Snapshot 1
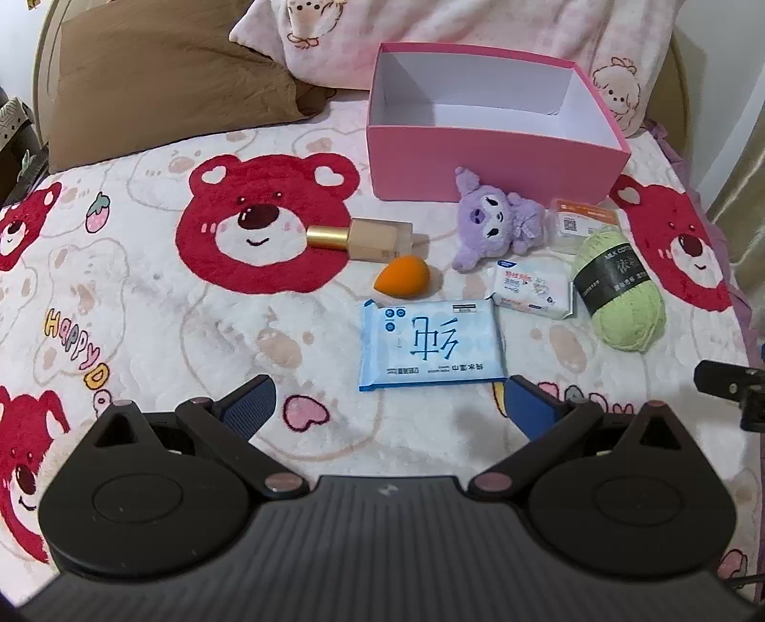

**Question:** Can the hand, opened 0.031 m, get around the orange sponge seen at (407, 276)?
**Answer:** no

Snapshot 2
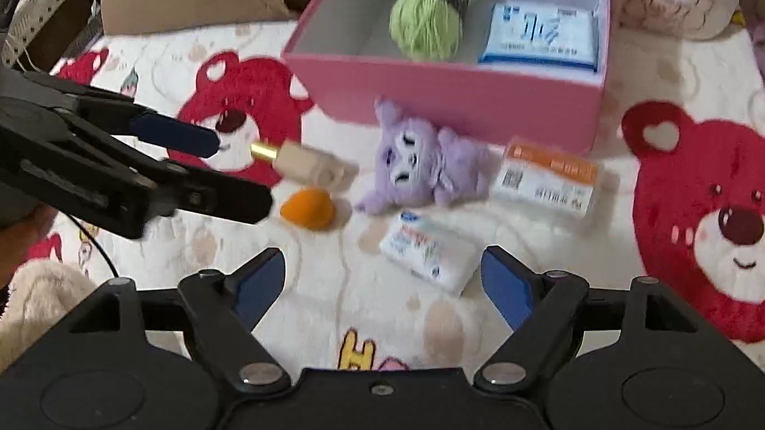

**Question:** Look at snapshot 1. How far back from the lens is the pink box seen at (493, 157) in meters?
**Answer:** 0.348

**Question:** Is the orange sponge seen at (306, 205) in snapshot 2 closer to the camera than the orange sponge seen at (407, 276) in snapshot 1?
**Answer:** no

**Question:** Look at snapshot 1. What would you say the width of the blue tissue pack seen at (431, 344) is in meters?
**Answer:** 0.076

